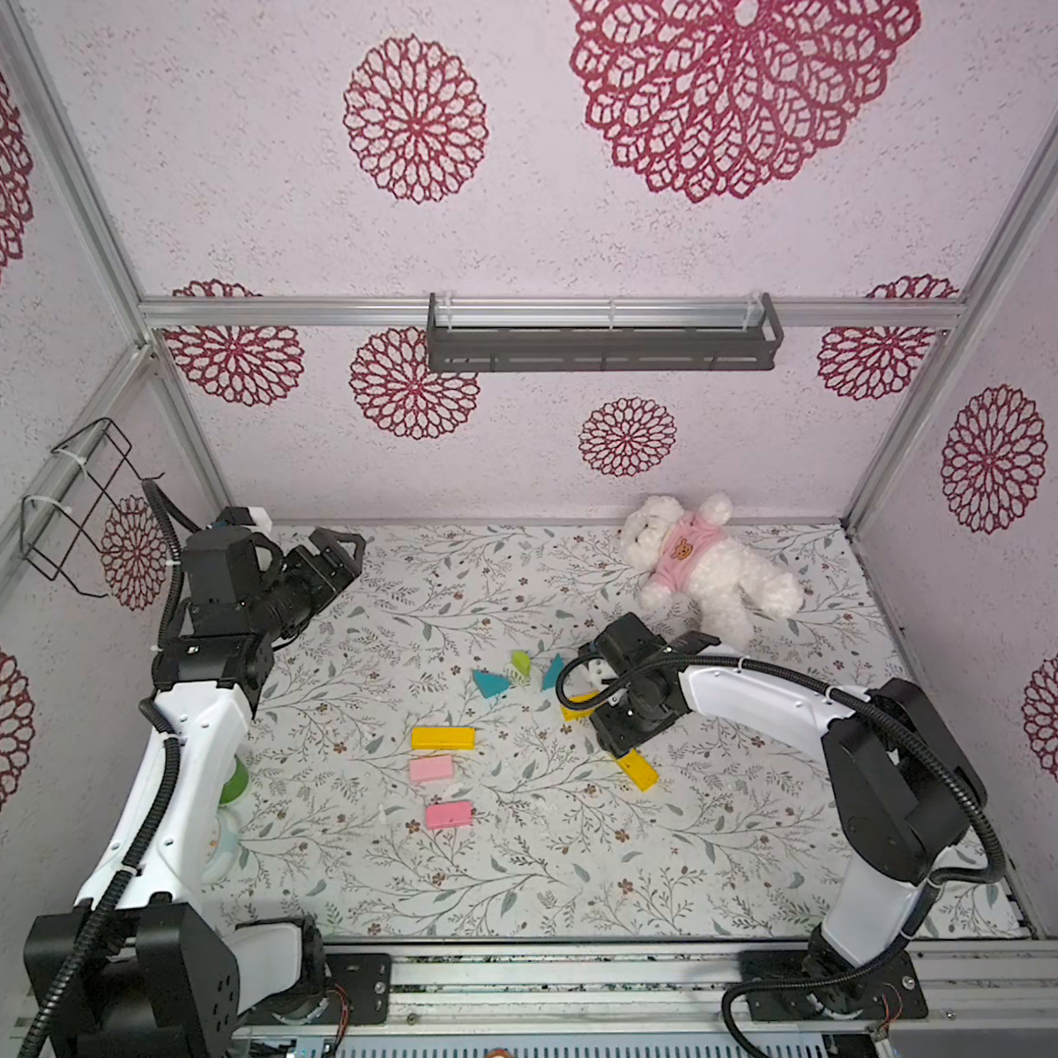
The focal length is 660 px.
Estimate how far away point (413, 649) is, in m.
1.06
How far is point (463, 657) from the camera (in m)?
1.05
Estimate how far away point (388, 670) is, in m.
1.04
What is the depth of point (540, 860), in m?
0.85
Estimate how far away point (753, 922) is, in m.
0.80
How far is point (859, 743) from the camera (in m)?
0.48
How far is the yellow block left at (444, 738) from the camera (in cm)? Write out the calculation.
Endpoints: (409, 738), (479, 738)
True span ≈ 10.1 cm
Span in the image = 479 - 409 = 70 px
Distance = focal length · true span / span in the image = 660 · 10.1 / 70 = 95.2 cm
